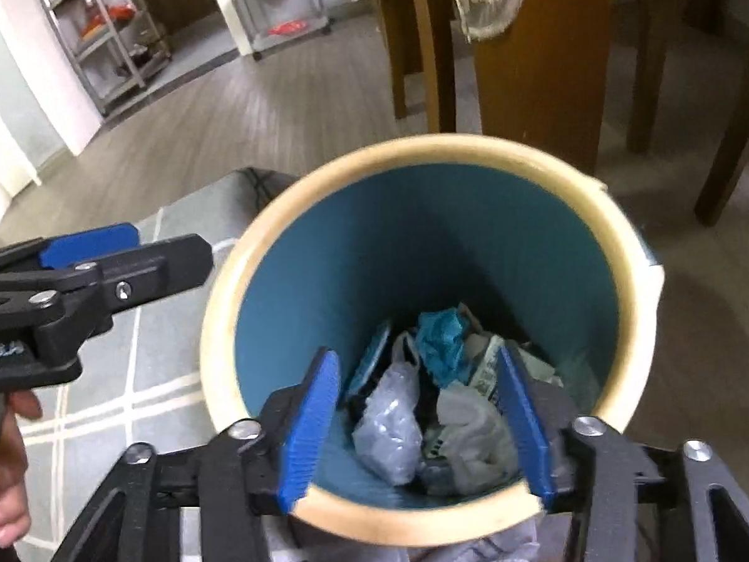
Question: How much does the blue tissue located at column 440, row 329 measure along its longest side?
A: 0.068 m
B: 0.047 m
C: 0.033 m
D: 0.097 m
Answer: A

Question: How far is the blue tissue located at column 440, row 329 from me, looking through this camera?
A: 0.328 m
B: 0.153 m
Answer: A

